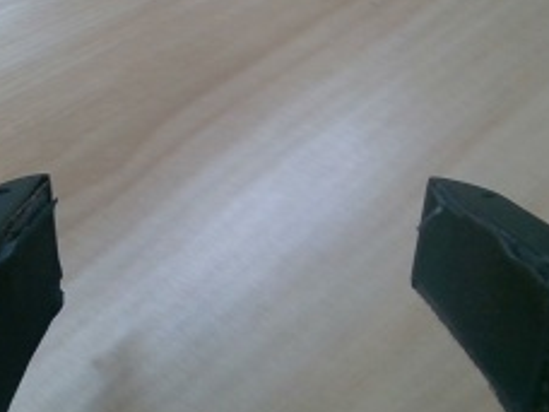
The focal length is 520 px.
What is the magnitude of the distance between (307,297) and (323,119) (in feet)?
0.215

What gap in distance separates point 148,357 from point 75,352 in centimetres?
2.0

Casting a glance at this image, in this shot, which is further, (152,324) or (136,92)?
(136,92)

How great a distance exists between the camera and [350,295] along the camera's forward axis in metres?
0.160

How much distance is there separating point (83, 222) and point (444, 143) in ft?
0.409

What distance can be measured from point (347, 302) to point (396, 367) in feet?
0.072

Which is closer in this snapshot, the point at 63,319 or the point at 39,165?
the point at 63,319

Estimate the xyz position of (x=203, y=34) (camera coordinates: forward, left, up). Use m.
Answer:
(0.199, 0.028, 0.065)

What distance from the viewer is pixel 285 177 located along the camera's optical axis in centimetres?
17.5

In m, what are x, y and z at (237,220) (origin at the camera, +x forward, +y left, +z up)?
(0.166, 0.012, -0.005)

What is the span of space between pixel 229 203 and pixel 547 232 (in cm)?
9.7

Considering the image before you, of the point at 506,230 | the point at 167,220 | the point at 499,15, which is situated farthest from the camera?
the point at 499,15

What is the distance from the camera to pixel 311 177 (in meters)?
0.176

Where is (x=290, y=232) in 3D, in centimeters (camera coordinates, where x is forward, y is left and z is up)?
(16.6, -0.4, -0.8)

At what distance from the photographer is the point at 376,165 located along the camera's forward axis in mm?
182

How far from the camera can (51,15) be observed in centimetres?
19.5

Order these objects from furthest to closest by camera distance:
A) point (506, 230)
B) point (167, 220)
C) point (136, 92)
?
point (136, 92) > point (167, 220) > point (506, 230)

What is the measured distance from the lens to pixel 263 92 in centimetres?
19.0

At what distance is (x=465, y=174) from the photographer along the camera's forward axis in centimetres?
18.5

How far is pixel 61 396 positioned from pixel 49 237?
0.196 feet

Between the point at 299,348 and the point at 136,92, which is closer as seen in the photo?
the point at 299,348

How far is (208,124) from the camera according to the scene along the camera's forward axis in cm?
18.1

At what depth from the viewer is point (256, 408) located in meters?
0.141
